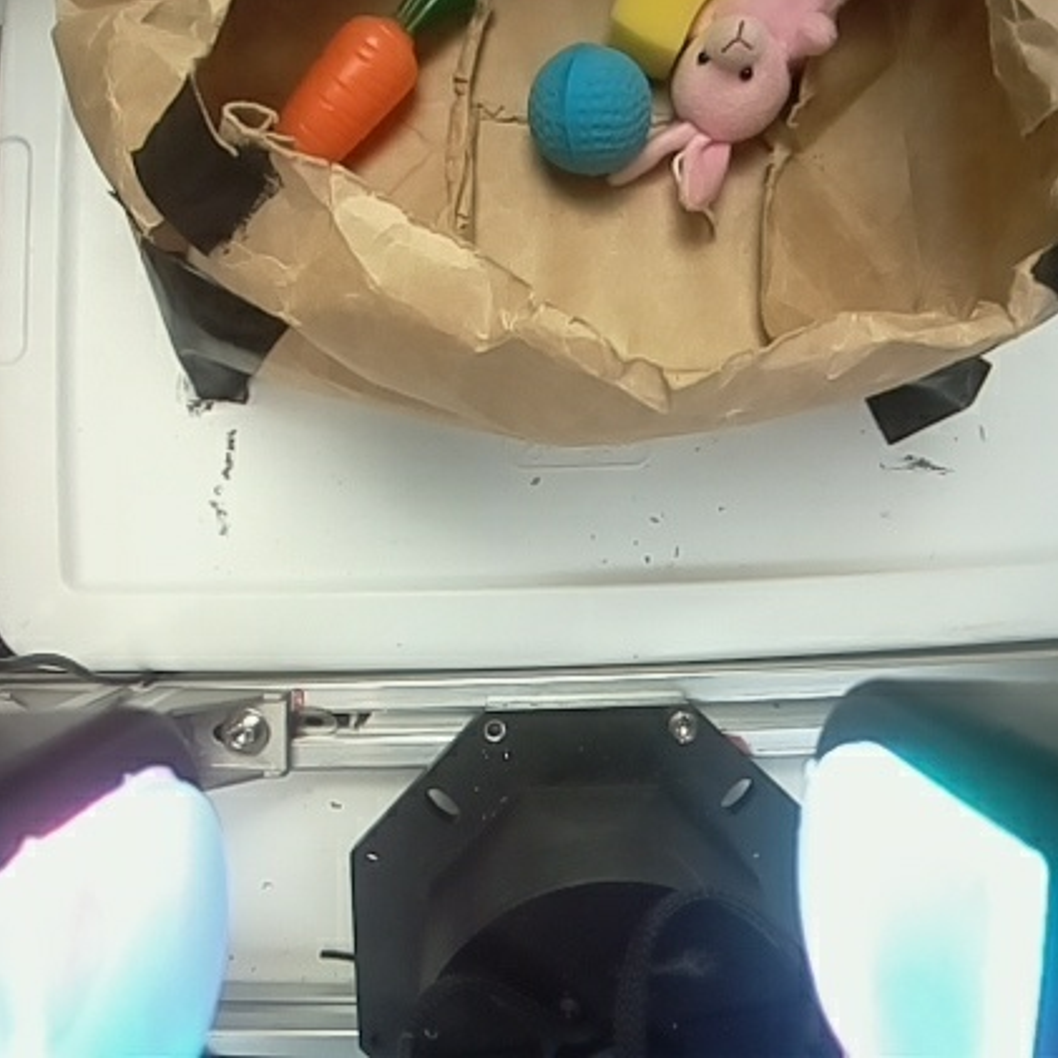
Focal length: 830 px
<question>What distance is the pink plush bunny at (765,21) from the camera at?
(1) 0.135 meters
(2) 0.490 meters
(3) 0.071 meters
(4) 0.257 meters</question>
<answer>(4)</answer>
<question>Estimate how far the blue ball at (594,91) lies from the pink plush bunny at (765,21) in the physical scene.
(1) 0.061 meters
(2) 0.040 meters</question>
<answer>(1)</answer>
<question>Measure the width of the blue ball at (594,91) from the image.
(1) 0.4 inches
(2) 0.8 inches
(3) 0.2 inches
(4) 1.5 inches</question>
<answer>(4)</answer>
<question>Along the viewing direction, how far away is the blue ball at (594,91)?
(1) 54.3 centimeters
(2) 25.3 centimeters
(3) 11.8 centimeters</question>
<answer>(2)</answer>
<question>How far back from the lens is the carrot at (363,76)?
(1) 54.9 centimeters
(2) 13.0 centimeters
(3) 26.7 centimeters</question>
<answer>(3)</answer>
